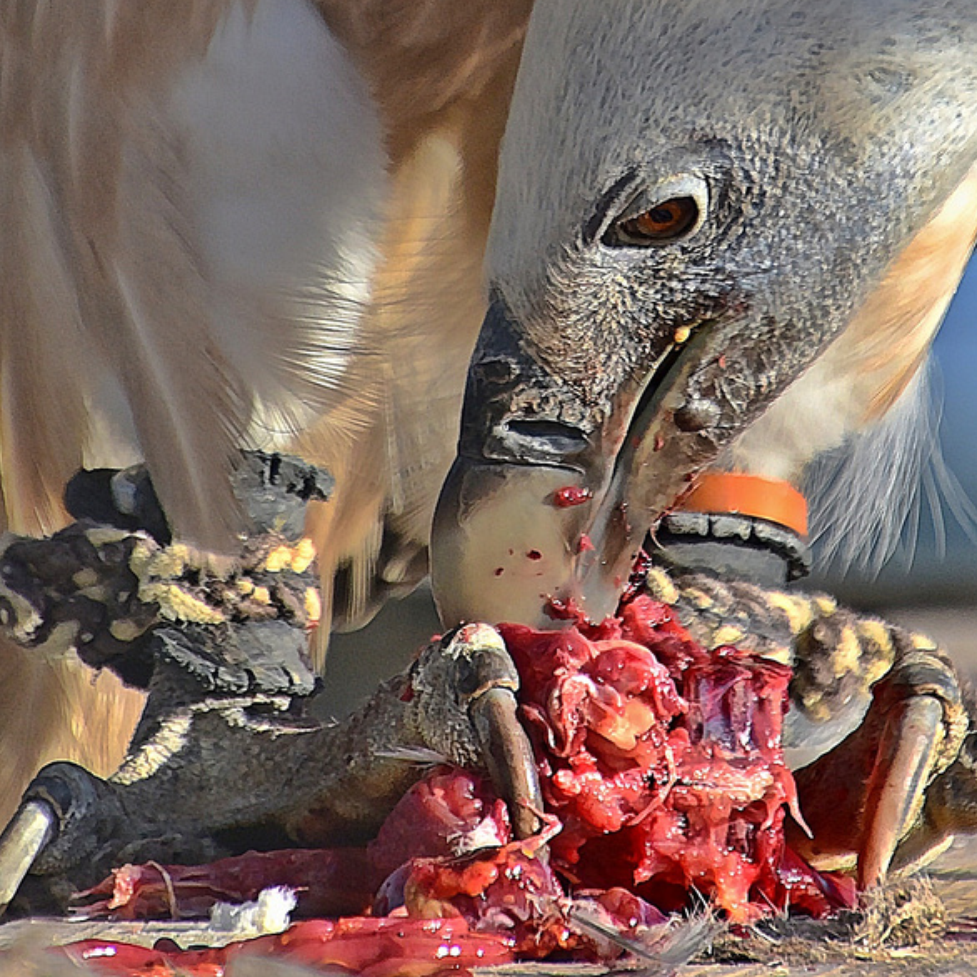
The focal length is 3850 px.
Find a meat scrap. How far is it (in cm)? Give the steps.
Pixel: (566, 882)
Edge pixels: (75, 952), (777, 747)
Size in pixels = √((777 − 75)² + (952 − 747)²) = 731 px
Actual size ≈ 13.5 cm
Distance = focal length × actual size / size in pixels = 3850 × 13.5 / 731 = 71.1 cm
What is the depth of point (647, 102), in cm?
78.0
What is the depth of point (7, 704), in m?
0.984
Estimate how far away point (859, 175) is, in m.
0.794
